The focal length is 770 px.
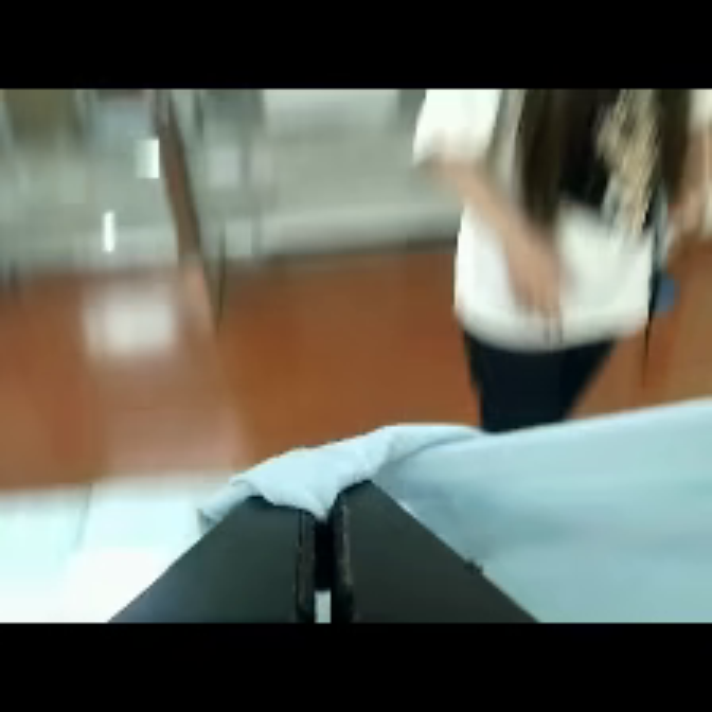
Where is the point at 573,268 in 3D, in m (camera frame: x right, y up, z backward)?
(0.322, 0.133, -1.017)

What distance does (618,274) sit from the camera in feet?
3.36

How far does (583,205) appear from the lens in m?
0.99

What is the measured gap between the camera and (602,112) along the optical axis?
36.46 inches

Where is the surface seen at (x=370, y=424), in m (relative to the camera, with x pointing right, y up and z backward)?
(0.114, -0.167, -2.269)

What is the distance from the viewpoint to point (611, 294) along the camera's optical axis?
1.04 metres

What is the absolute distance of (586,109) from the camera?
36.40 inches

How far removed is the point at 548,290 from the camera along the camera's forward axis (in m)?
0.96

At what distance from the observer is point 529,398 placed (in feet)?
3.73

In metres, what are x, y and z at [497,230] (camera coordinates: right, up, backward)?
(0.210, 0.175, -0.971)

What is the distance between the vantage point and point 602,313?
1.04 metres

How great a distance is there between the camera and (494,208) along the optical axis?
3.169 ft
